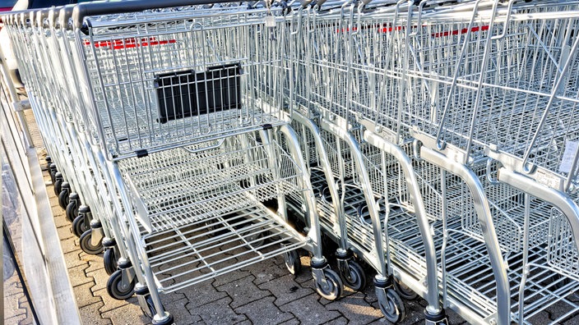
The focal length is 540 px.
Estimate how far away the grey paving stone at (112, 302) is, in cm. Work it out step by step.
Edges: (92, 290), (141, 311)
True size ≈ 32.1 cm
Size in the image = √((141 − 92)² + (311 − 290)²) = 53 px
Depth = focal length × true size ÷ size in the image = 540 × 32.1 ÷ 53 = 327.1 cm
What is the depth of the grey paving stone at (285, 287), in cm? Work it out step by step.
Edges: (258, 286), (312, 287)
True size ≈ 31.9 cm
Size in the image = √((312 − 258)² + (287 − 286)²) = 54 px
Depth = focal length × true size ÷ size in the image = 540 × 31.9 ÷ 54 = 319.0 cm
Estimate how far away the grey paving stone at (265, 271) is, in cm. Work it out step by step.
Edges: (244, 271), (283, 258)
True size ≈ 26.3 cm
Size in the image = √((283 − 244)² + (271 − 258)²) = 41 px
Depth = focal length × true size ÷ size in the image = 540 × 26.3 ÷ 41 = 346.4 cm
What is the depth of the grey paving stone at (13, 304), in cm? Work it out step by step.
Edges: (14, 286), (14, 322)
True size ≈ 10.6 cm
Size in the image = 322 − 286 = 36 px
Depth = focal length × true size ÷ size in the image = 540 × 10.6 ÷ 36 = 159.0 cm
